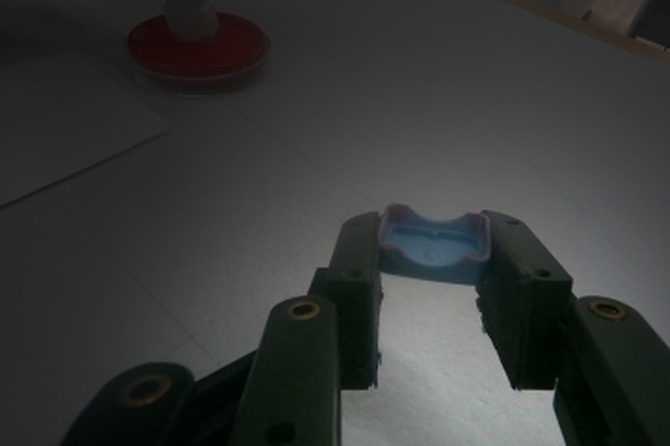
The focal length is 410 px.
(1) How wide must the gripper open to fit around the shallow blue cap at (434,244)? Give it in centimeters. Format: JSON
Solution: {"answer_cm": 1.3}
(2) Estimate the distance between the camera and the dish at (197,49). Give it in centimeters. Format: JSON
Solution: {"answer_cm": 23.2}
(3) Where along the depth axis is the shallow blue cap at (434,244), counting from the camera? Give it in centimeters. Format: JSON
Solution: {"answer_cm": 8.3}
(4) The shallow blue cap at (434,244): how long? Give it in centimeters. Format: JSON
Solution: {"answer_cm": 2.3}
